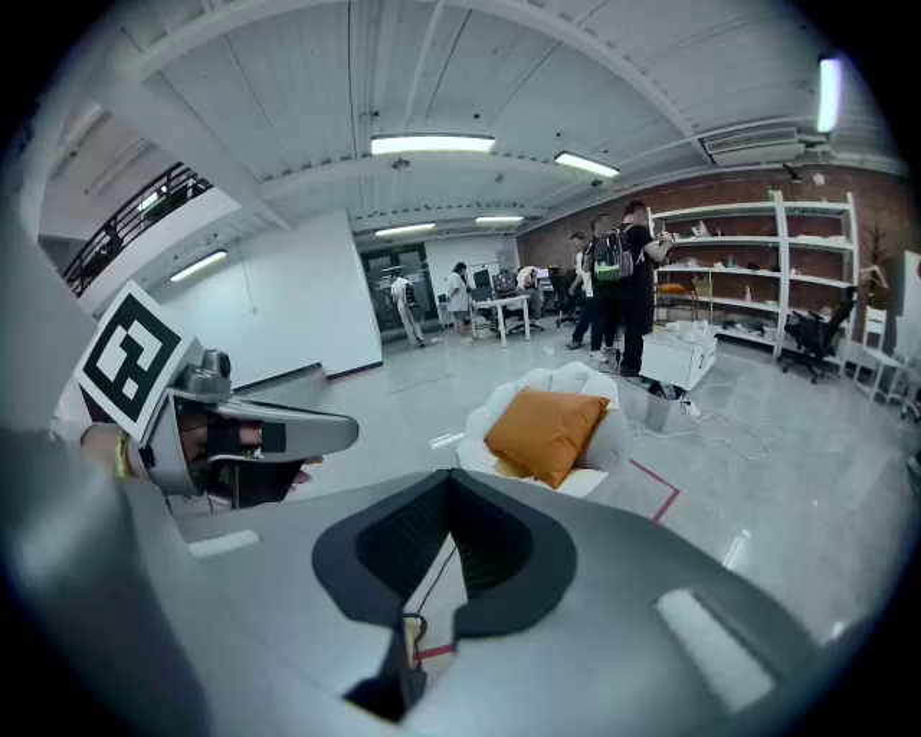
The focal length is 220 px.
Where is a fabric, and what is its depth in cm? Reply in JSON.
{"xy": [458, 303], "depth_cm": 404.7}
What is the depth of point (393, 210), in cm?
367.1
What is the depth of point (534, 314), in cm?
383.7
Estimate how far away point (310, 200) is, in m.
2.369
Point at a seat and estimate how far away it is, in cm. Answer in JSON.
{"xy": [599, 469], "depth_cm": 60.8}
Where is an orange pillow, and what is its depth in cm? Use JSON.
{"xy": [541, 431], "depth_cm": 79.3}
